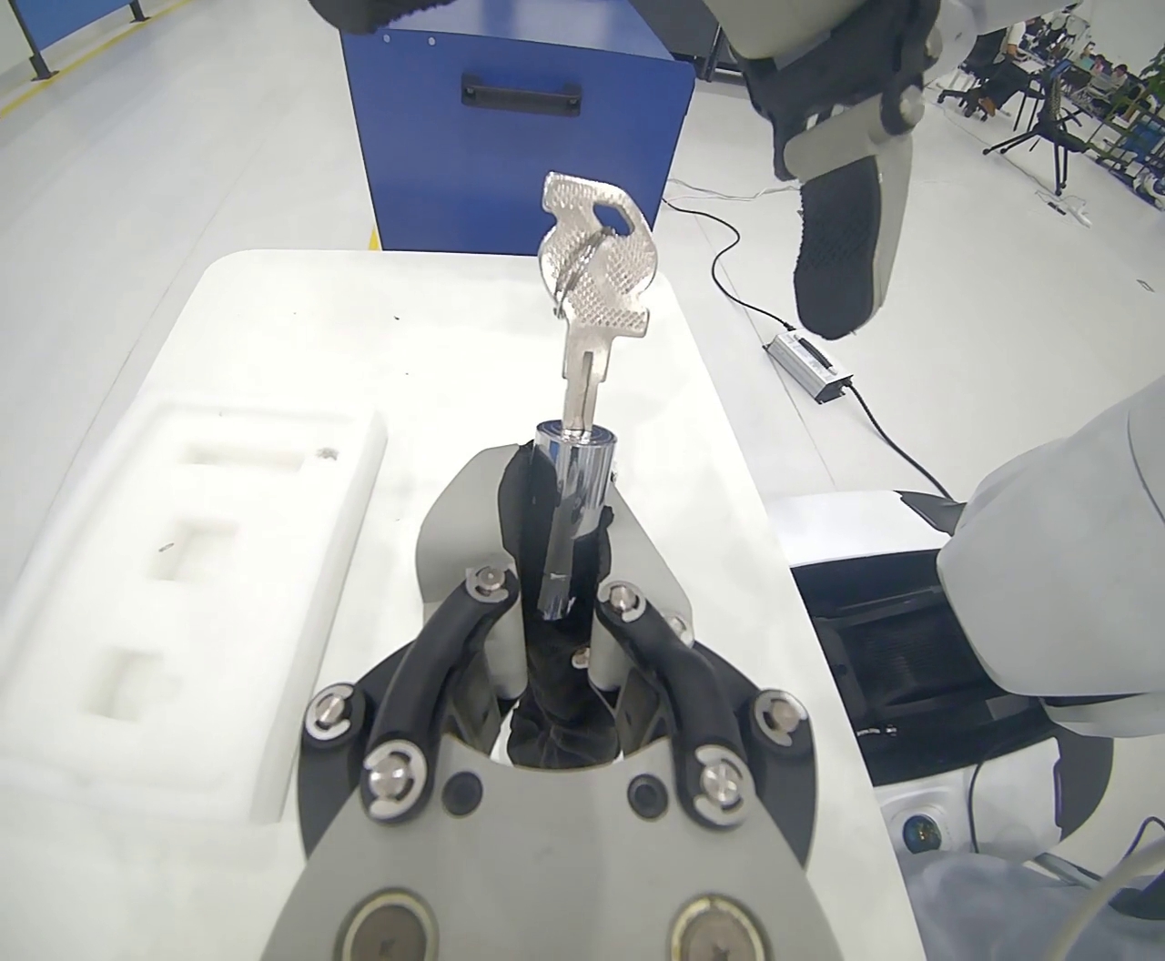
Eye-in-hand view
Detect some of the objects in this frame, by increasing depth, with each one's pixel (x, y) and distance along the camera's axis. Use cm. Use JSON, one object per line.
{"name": "white foam tray", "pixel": [162, 643], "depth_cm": 26.8}
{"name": "blue metal cabinet", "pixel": [464, 108], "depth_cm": 50.3}
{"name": "silver power adapter", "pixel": [821, 376], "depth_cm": 137.2}

